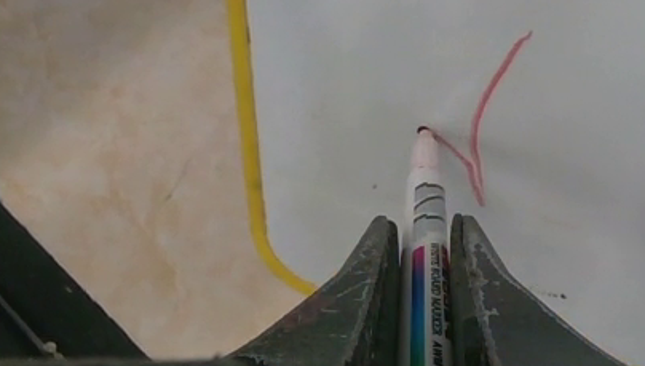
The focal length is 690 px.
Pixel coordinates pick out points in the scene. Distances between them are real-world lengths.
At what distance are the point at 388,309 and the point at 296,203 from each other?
5.47 inches

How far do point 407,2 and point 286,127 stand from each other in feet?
0.200

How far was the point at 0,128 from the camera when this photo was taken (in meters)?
0.357

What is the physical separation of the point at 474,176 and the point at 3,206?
232mm

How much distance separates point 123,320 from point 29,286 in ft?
0.174

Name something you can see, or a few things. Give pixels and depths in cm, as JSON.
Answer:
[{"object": "red stroke", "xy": [478, 125], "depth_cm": 19.4}, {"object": "marker", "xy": [425, 277], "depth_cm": 12.7}]

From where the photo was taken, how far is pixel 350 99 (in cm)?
20.8

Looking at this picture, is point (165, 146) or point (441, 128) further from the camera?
point (165, 146)

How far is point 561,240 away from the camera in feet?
0.670

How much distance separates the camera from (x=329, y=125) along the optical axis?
216 mm

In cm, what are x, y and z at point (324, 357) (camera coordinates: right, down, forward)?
(0.1, 1.9, 7.9)

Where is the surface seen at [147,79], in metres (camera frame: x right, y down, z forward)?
(-0.081, -0.050, 0.347)

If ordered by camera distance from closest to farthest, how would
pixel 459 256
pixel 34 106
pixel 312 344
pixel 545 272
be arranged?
pixel 312 344
pixel 459 256
pixel 545 272
pixel 34 106

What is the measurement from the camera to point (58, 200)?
0.335m

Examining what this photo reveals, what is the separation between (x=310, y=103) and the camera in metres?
0.214

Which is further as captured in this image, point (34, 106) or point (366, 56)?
point (34, 106)

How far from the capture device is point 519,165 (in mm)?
196

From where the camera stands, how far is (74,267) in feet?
1.055
